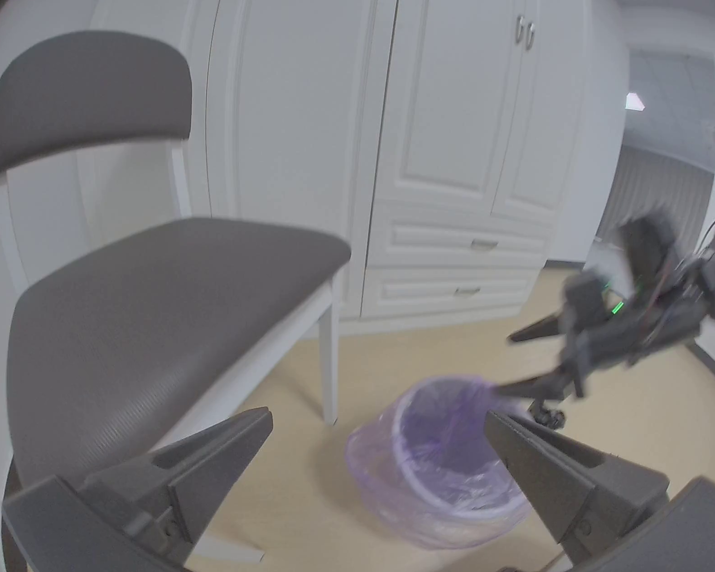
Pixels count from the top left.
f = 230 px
camera to the spot at (190,390) distance pls
[centimetres] Just the number.
10.5
Depth comparison between the spot at (294,100) and the spot at (268,358): which is farther?
spot at (294,100)
Distance between the spot at (190,390) and the spot at (440,98) please
[centimetres] Just the number.
70.4
